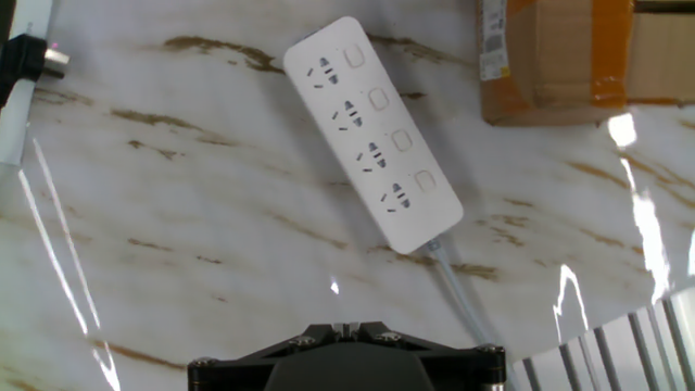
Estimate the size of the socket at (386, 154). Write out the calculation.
Real size ≈ 20.6 cm
Endpoints: (314, 34), (435, 236)
Apparent size = √((435 − 314)² + (236 − 34)²) = 235 px
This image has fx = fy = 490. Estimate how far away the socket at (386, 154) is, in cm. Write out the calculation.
Distance from the camera = focal length × real size / apparent size = 490 × 20.6 / 235 = 43.0 cm
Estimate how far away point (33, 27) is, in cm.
41.4
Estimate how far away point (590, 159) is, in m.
0.487
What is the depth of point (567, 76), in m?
0.325
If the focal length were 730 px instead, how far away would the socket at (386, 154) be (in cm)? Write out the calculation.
Distance from the camera = focal length × real size / apparent size = 730 × 20.6 / 235 = 64.0 cm
